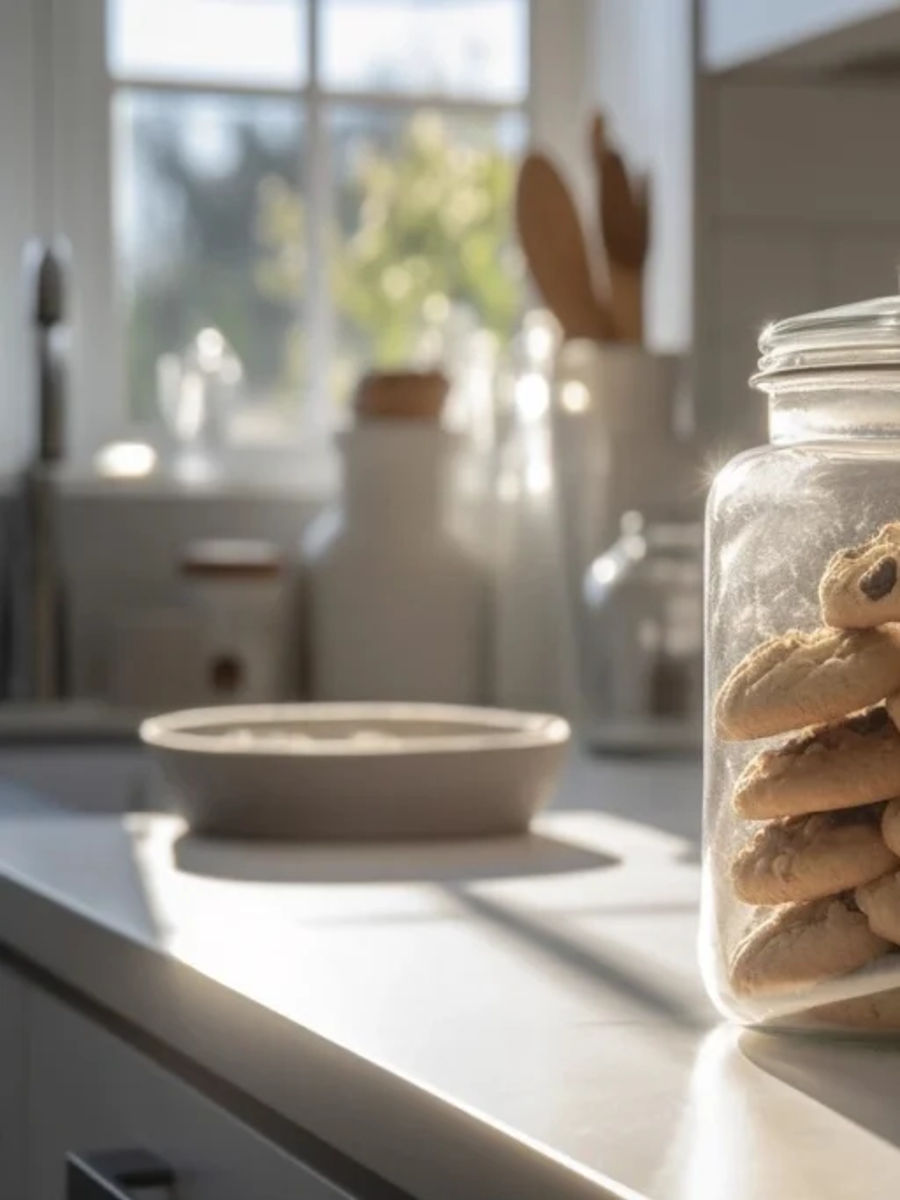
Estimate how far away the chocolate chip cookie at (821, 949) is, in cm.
100.7
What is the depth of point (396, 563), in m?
2.585
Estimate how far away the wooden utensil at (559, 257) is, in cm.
246.0
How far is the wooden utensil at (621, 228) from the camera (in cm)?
243.6
